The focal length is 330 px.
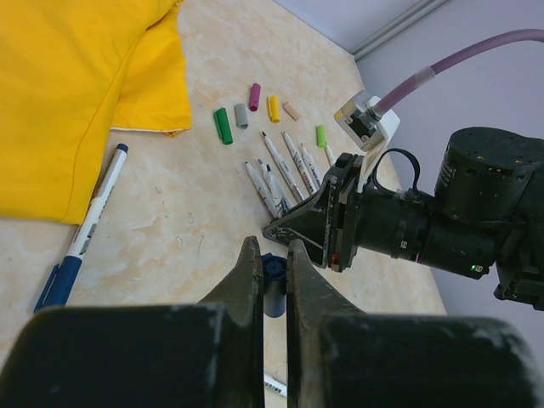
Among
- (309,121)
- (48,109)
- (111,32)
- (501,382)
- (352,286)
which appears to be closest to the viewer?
(501,382)

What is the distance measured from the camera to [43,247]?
212 mm

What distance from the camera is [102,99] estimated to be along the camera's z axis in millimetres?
245

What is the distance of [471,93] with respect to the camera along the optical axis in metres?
0.721

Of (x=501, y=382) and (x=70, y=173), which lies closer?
(x=501, y=382)

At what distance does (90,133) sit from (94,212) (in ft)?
0.190

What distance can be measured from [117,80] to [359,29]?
0.706 meters

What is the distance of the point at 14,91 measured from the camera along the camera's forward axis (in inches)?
7.58

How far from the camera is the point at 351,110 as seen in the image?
0.261 meters

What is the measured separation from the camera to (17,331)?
0.189 metres

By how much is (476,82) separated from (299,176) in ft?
1.719

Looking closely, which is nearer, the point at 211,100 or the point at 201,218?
the point at 201,218

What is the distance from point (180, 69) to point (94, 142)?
12.0 cm

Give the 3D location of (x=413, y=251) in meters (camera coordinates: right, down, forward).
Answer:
(0.116, 0.039, 0.280)

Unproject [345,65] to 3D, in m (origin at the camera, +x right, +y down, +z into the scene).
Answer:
(0.161, -0.325, 0.769)

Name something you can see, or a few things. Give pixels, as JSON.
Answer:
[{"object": "blue cap", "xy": [273, 291]}]

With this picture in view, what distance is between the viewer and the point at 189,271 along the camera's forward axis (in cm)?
28.5

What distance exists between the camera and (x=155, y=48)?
1.029ft
